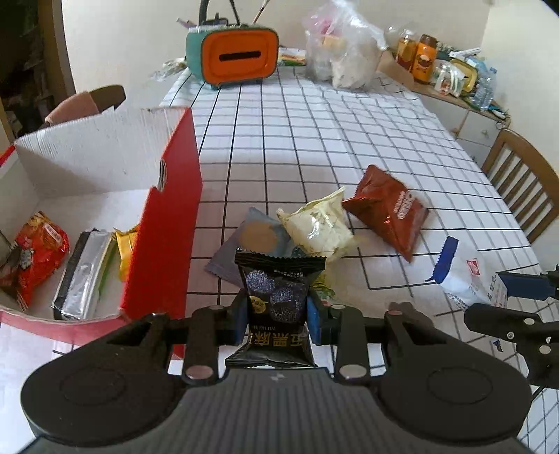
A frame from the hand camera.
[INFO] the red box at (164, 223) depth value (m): 0.171
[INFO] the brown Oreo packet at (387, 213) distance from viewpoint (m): 0.261
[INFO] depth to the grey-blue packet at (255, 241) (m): 0.250
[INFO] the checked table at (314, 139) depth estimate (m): 0.409
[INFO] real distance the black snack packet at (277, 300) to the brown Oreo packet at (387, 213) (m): 0.181
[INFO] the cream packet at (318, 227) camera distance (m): 0.224
